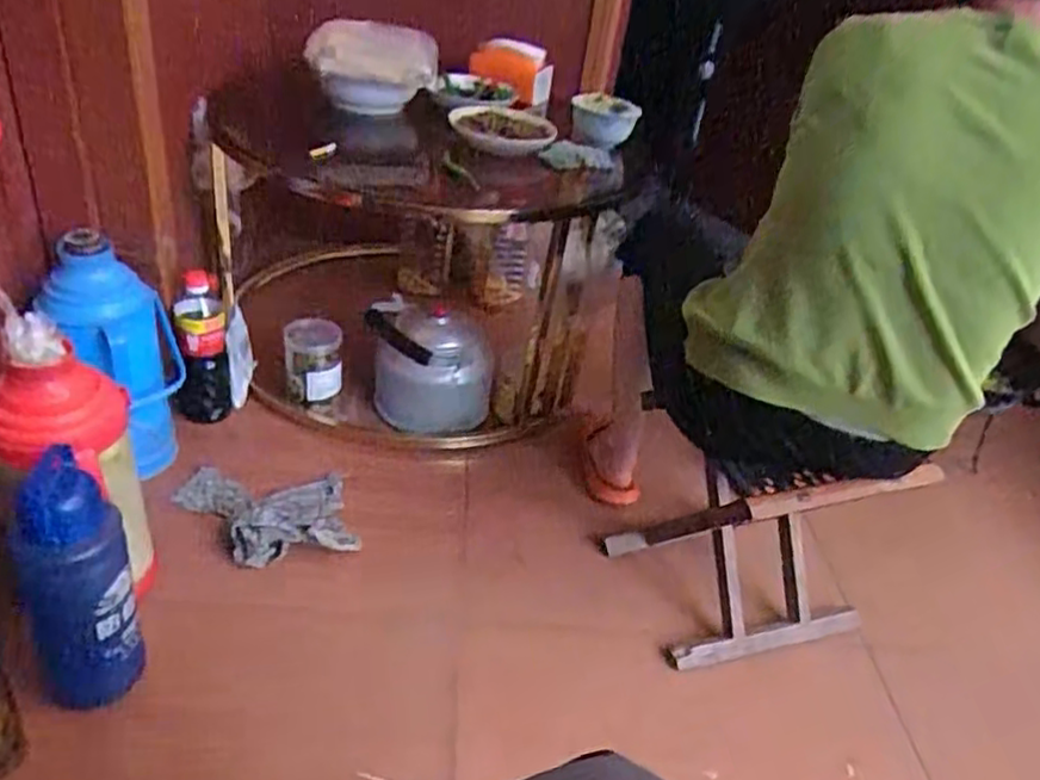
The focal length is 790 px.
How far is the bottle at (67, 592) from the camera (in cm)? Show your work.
Endpoints: (52, 445), (97, 708)
True size: about 29.0 cm
Apparent size = sqrt((97 - 52)^2 + (708 - 445)^2) = 267 px
Distance = focal length * true size / apparent size = 790 * 29.0 / 267 = 85.8 cm
